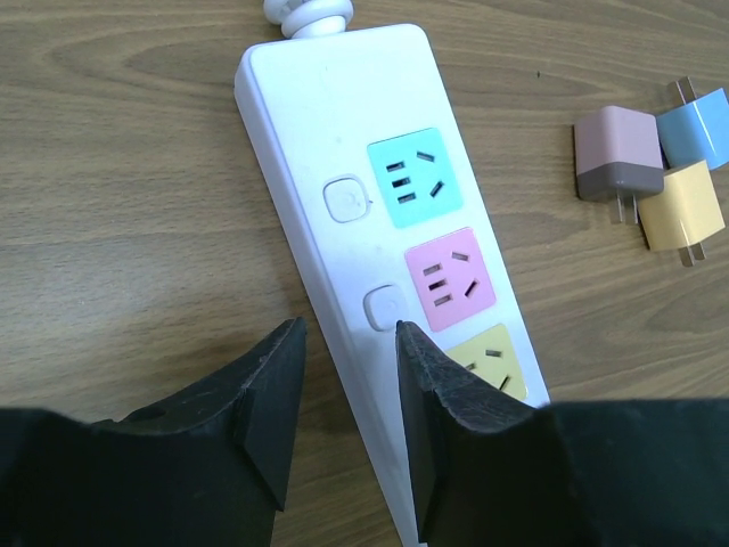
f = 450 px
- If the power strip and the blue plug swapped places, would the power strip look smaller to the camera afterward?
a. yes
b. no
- a
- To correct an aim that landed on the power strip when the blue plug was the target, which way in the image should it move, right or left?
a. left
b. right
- b
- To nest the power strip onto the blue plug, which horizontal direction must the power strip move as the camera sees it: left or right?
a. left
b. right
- b
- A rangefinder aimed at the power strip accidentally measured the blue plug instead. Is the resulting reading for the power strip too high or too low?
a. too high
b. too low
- a
